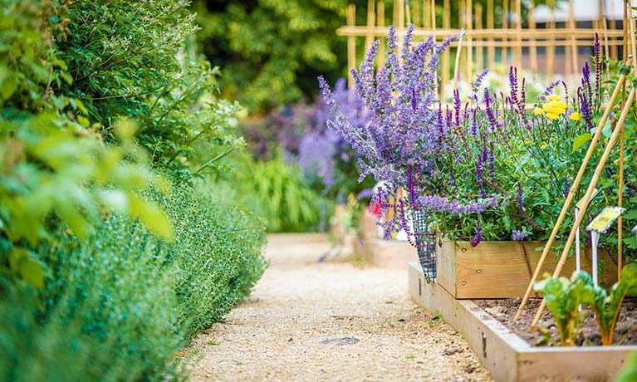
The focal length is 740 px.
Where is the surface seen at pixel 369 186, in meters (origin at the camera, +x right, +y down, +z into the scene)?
(0.50, -0.04, 7.28)

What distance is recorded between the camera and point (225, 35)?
14.3 m

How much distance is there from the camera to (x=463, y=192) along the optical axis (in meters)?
3.38

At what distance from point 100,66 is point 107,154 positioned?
179 cm

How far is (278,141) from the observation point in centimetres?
1273

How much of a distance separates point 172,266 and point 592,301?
153 cm

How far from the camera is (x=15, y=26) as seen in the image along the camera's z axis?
2191 millimetres

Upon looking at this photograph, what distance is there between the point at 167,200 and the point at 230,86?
36.4ft

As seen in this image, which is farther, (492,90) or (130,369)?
(492,90)

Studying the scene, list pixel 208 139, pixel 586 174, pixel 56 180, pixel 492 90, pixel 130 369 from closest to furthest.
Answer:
pixel 56 180, pixel 130 369, pixel 586 174, pixel 208 139, pixel 492 90

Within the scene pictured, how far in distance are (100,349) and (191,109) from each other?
12.1ft

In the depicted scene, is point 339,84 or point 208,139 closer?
point 208,139

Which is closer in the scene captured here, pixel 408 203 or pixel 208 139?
pixel 408 203

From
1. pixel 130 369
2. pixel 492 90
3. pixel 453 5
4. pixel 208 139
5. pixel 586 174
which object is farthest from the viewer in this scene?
pixel 453 5

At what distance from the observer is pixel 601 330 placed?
2572 mm

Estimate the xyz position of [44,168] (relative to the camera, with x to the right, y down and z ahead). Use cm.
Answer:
(-89, -7, 241)

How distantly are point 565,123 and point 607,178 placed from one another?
0.47 metres

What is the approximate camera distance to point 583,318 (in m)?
2.66

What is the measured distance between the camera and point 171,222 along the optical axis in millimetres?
3207

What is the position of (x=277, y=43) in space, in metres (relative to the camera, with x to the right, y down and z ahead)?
(-0.77, -2.80, 14.05)

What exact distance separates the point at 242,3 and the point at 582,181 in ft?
41.1

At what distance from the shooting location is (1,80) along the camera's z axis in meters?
2.02

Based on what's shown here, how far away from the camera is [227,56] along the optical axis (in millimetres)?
15156
